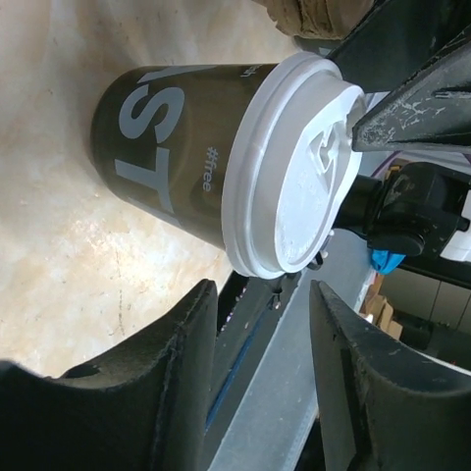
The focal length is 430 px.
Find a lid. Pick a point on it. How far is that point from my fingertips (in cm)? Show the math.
Where the fingertips would meet: pixel (262, 290), depth ≈ 14.9 cm
Lid: pixel (293, 161), depth ≈ 13.7 cm
Ahead = object depth - fingertip depth = 13.7 - 14.9 = -1.2 cm
Right of the fingertips ≈ 1.0 cm
Down from the fingertips ≈ -4.3 cm
Straight-line distance = √(ahead² + right² + down²) = √((-1.2)² + 1.0² + (-4.3)²) = 4.6 cm
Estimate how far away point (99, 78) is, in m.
0.188
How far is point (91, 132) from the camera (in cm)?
19.1
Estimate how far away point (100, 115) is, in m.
0.187
